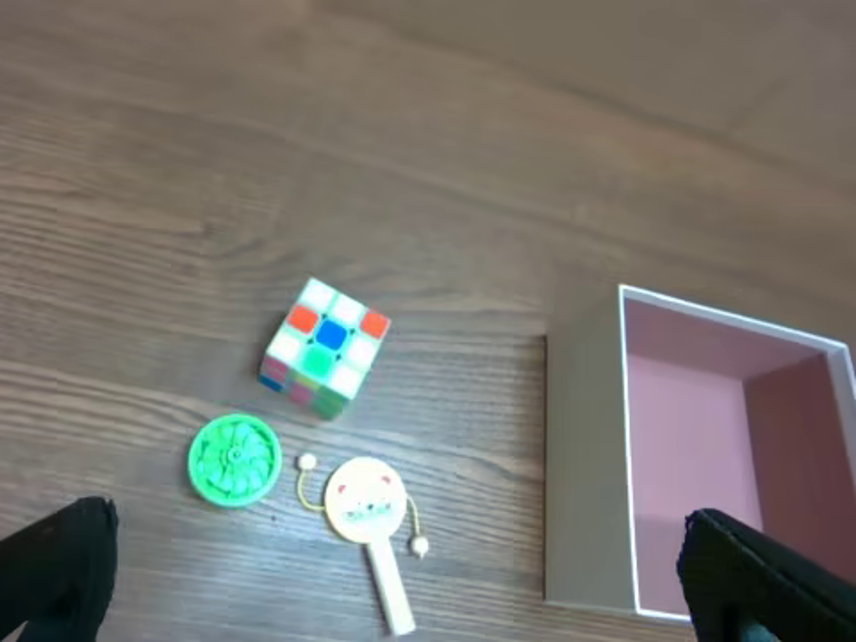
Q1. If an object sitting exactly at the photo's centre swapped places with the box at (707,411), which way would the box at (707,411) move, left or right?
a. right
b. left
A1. b

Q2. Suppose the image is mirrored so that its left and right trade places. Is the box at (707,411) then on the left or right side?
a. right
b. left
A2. b

